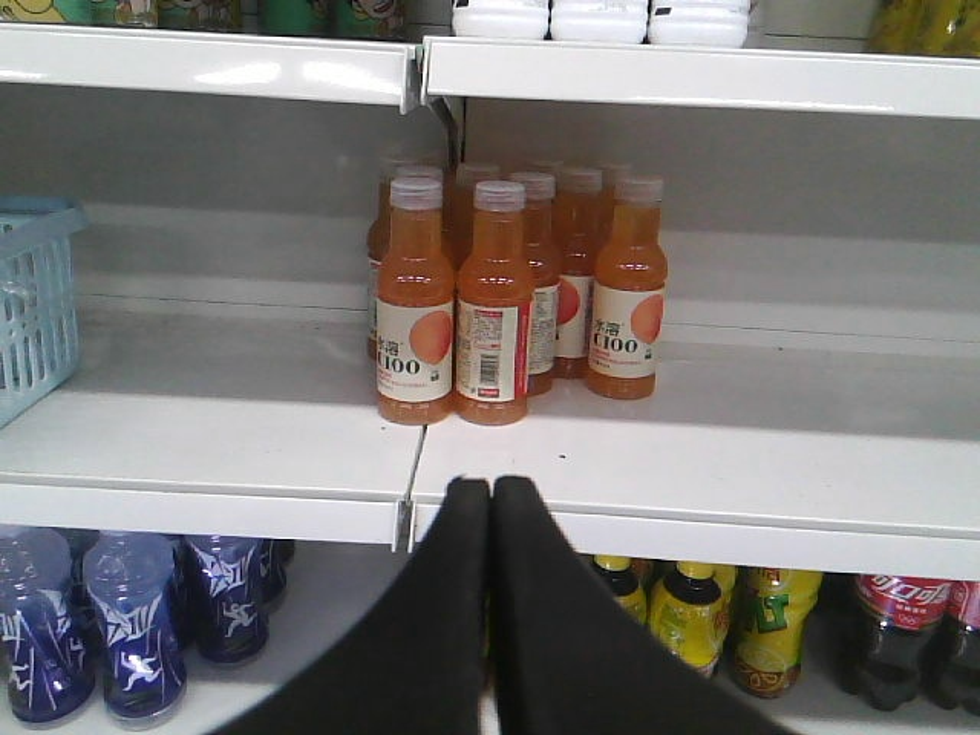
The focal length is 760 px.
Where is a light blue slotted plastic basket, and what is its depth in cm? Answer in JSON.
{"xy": [39, 325], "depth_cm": 61.9}
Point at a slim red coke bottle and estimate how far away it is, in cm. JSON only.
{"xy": [899, 616], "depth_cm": 70.6}
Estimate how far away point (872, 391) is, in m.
0.740
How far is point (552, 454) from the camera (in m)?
0.597
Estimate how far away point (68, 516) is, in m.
0.532
